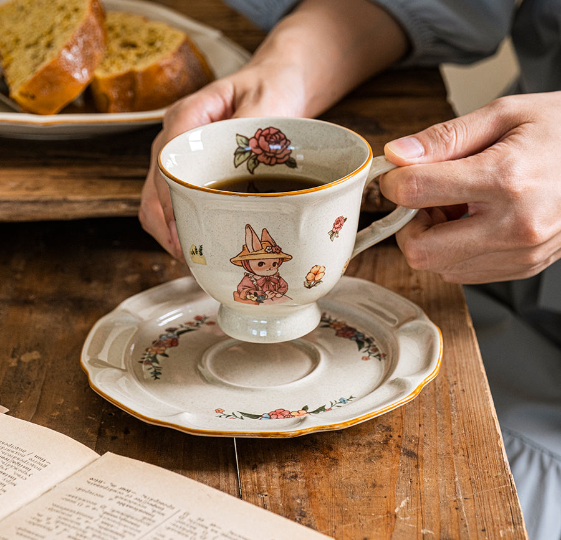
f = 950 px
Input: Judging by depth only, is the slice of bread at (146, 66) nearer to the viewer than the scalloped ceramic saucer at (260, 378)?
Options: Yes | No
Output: No
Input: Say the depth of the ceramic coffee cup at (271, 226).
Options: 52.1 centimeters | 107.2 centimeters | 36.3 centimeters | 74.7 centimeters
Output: 36.3 centimeters
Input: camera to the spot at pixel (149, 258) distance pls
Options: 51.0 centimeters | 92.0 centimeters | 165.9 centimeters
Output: 51.0 centimeters
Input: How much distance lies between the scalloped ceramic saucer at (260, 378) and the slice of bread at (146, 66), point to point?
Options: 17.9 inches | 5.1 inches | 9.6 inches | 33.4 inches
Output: 9.6 inches
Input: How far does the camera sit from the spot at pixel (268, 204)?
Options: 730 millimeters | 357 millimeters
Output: 357 millimeters
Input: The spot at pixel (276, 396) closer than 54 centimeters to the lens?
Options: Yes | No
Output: Yes
